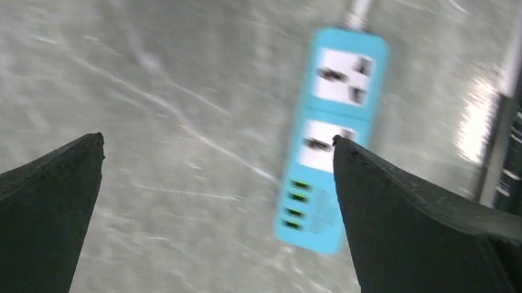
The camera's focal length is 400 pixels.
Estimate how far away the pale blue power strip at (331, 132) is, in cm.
28.6
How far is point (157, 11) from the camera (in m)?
0.329
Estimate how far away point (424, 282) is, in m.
0.078
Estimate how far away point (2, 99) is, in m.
0.388
